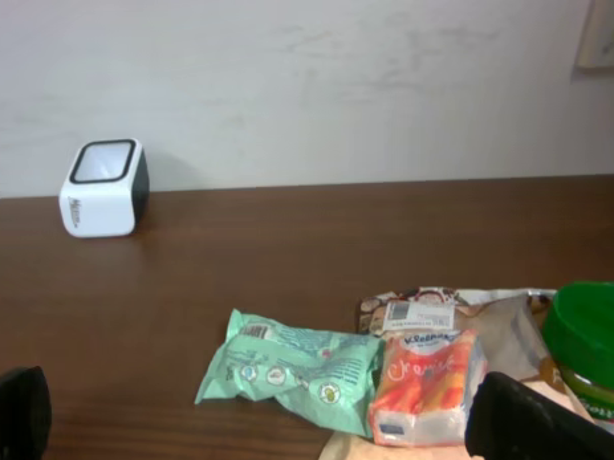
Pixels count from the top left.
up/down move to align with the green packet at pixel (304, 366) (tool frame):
4.6 inches down
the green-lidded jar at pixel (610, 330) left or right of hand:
right
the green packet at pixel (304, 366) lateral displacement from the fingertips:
1.3 inches to the right
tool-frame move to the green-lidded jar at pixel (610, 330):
7.2 inches to the right, 2.4 inches down and 4.2 inches forward
